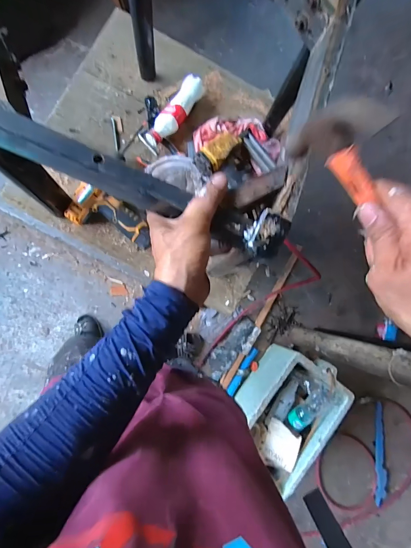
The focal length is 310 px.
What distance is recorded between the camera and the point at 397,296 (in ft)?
0.767

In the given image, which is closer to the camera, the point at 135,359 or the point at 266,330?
the point at 135,359

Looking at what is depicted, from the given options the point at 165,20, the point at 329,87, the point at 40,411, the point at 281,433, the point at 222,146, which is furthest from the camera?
the point at 165,20

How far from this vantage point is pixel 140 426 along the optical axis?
351mm

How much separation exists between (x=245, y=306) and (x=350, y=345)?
0.479m

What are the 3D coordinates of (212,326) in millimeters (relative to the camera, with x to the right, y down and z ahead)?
(29, 210, 1250)

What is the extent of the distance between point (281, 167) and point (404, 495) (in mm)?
1573

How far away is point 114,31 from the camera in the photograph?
75.2 cm

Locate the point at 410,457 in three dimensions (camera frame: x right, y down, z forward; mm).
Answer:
(847, 759, 1290)

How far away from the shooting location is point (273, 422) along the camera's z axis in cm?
103.7

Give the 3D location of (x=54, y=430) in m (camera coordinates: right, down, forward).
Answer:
(-0.123, 0.128, 0.256)

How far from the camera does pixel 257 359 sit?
1.248 meters

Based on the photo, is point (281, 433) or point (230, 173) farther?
point (281, 433)

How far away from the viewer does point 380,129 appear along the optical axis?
1462 mm

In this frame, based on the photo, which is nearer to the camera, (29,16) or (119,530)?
(119,530)

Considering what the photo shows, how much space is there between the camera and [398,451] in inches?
51.39

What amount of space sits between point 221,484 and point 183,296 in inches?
6.68

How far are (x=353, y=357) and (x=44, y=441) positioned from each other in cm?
79.2

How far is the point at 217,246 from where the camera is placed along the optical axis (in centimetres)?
39.5

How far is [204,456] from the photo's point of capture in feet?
1.020

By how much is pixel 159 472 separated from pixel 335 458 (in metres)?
1.294

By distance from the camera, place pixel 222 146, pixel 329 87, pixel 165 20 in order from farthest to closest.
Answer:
pixel 165 20 > pixel 222 146 > pixel 329 87

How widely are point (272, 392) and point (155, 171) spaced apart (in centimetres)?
73.5
